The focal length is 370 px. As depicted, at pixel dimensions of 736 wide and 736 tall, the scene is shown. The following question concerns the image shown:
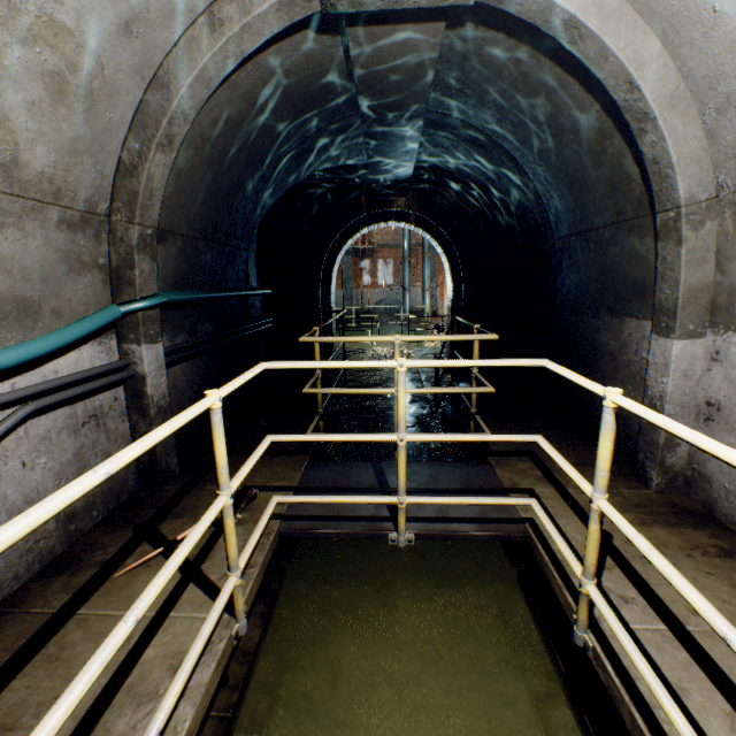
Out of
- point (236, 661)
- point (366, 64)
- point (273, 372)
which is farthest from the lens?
point (273, 372)

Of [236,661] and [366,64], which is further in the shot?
[366,64]

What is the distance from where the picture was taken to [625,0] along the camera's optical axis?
229 centimetres

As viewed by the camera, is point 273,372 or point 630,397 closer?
point 630,397

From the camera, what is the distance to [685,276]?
2645mm

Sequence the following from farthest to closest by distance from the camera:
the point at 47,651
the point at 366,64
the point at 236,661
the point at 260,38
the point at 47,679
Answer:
the point at 366,64 → the point at 260,38 → the point at 236,661 → the point at 47,651 → the point at 47,679

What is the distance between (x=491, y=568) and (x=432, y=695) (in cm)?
121

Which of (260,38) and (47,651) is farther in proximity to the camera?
(260,38)

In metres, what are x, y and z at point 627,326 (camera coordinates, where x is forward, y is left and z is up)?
(3.63, -2.56, 0.41)

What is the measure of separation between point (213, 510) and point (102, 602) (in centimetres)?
112

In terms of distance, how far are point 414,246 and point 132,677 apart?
78.4ft

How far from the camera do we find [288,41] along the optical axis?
3100 mm

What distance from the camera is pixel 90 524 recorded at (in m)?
2.72

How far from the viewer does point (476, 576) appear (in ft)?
11.4

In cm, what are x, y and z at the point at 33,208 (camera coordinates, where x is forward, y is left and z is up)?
(218, 198, 95)

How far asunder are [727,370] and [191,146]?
462 centimetres

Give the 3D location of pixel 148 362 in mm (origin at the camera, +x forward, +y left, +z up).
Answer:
(3043, 1812, 43)

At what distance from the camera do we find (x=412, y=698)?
2461mm

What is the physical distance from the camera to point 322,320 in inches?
395

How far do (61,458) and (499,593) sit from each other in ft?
11.5

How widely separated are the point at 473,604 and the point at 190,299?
12.8ft

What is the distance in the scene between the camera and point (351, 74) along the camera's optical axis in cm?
385

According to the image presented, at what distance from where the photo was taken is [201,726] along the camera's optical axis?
80.1 inches
